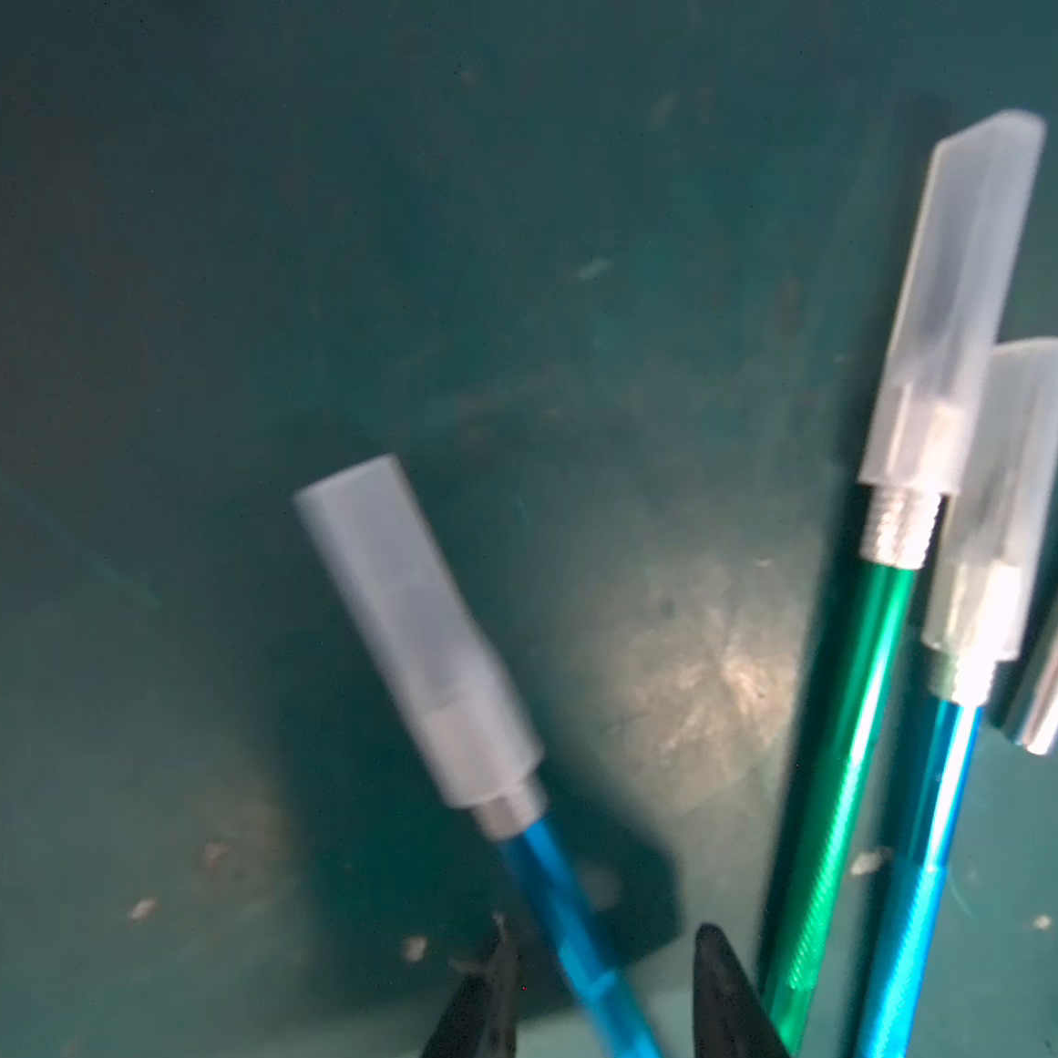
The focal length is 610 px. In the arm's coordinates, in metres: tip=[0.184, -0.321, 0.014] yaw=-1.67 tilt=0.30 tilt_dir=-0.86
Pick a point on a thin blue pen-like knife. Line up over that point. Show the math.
Thin blue pen-like knife: pixel (549, 886)
Where the gripper would land: (605, 928)
Gap right in the picture: about -0.008 m
Gap up in the picture: about 0.009 m
Picture right, in the arm's axes = (cos(yaw), sin(yaw)) = (cos(-1.67), sin(-1.67)) = (-0.099, -0.995)
Picture up, in the arm's axes = (-sin(yaw), cos(yaw)) = (0.995, -0.099)
Move = gap right * picture right + gap up * picture up = -0.008 * (-0.099, -0.995) + 0.009 * (0.995, -0.099) = (0.010, 0.007) m
Goal = tip + move = (0.184, -0.321) + (0.010, 0.007) = (0.194, -0.314) m
Distance to move = sqrt(0.010^2 + 0.007^2) = 0.012 m
Lined up before moving (within 0.02 m)? 0.012 < 0.02, so yes
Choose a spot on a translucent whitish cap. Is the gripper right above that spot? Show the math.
Translucent whitish cap: pixel (416, 634)
Where the gripper would land: (605, 928)
Gap right in the picture: about -0.025 m
Gap up in the picture: about 0.046 m
Picture right, in the arm's axes = (cos(yaw), sin(yaw)) = (cos(-1.67), sin(-1.67)) = (-0.099, -0.995)
Picture up, in the arm's axes = (-sin(yaw), cos(yaw)) = (0.995, -0.099)
Move = gap right * picture right + gap up * picture up = -0.025 * (-0.099, -0.995) + 0.046 * (0.995, -0.099) = (0.048, 0.020) m
Goal = tip + move = (0.184, -0.321) + (0.048, 0.020) = (0.232, -0.301) m
Distance to move = sqrt(0.048^2 + 0.020^2) = 0.052 m
Lined up (within 0.02 m)? 0.052 >= 0.02, so no
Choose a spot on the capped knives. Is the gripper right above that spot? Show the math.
Capped knives: pixel (843, 758)
Where the gripper would land: (605, 928)
Gap right in the picture: about 0.037 m
Gap up in the picture: about 0.025 m
Picture right, in the arm's axes = (cos(yaw), sin(yaw)) = (cos(-1.67), sin(-1.67)) = (-0.099, -0.995)
Picture up, in the arm's axes = (-sin(yaw), cos(yaw)) = (0.995, -0.099)
Move = gap right * picture right + gap up * picture up = 0.037 * (-0.099, -0.995) + 0.025 * (0.995, -0.099) = (0.021, -0.039) m
Goal = tip + move = (0.184, -0.321) + (0.021, -0.039) = (0.205, -0.360) m
Distance to move = sqrt(0.021^2 + (-0.039)^2) = 0.044 m
Lined up (within 0.02 m)? 0.044 >= 0.02, so no
